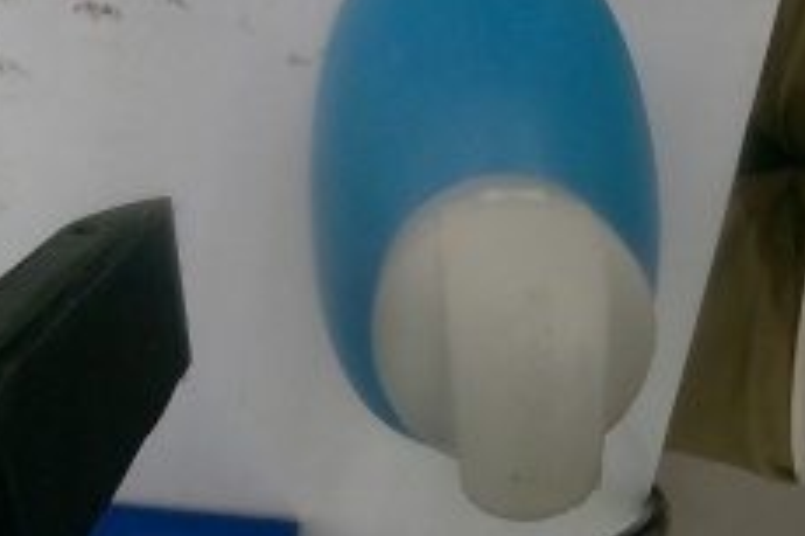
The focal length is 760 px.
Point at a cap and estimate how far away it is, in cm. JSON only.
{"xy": [519, 345], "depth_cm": 8.0}
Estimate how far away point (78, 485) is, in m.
0.073
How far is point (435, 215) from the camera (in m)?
0.091
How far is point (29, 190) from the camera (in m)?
0.275
